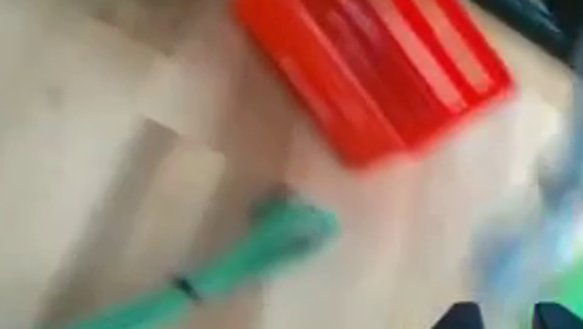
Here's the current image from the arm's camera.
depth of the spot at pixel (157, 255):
33.4 cm.
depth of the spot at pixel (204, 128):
37.5 cm.
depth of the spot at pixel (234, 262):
33.1 cm.
